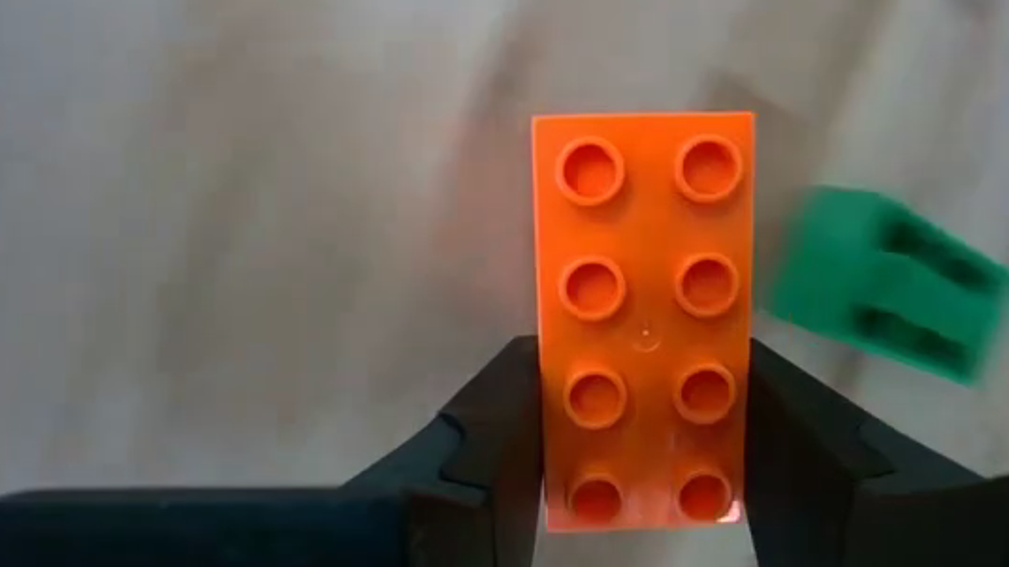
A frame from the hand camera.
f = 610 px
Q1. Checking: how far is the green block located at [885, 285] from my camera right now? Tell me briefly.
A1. The estimated depth of the green block located at [885, 285] from the camera is 13.5 centimeters.

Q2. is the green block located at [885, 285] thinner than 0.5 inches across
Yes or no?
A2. no

